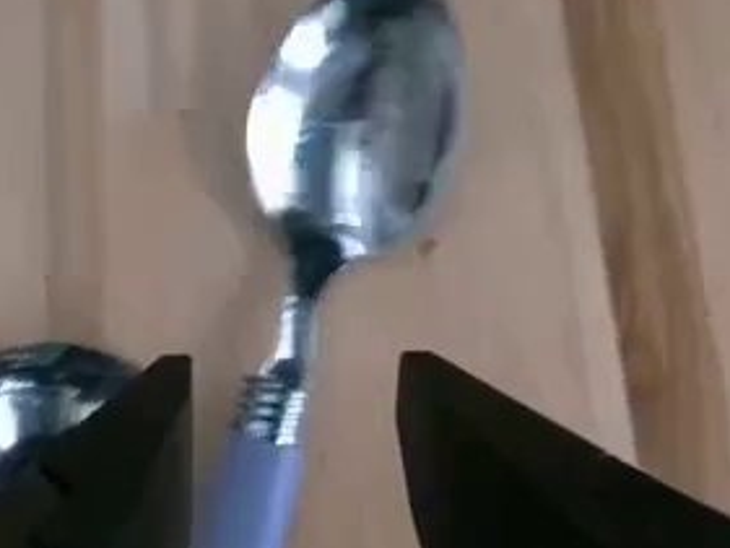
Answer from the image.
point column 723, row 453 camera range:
153 mm
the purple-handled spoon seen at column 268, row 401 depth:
141 mm
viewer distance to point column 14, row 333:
141 mm
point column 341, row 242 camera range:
149 mm
